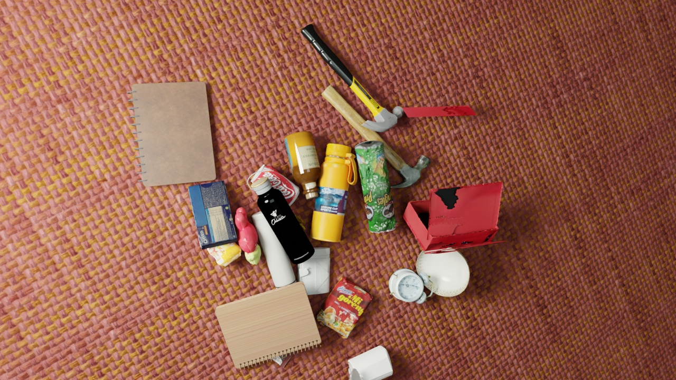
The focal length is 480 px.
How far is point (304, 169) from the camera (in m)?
1.11
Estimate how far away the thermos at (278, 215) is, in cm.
109.7
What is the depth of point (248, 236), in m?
1.09
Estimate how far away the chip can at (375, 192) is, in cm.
119.0
